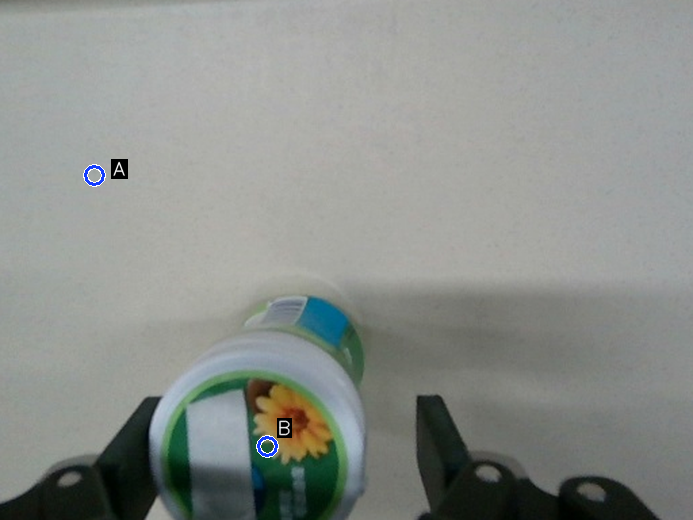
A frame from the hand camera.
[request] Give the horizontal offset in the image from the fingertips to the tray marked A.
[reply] My estimate is 9 cm left.
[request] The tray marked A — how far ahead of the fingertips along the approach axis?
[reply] The tray marked A is 7 cm ahead.
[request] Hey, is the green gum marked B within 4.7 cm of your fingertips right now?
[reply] yes
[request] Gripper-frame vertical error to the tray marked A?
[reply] Move 7 cm up.
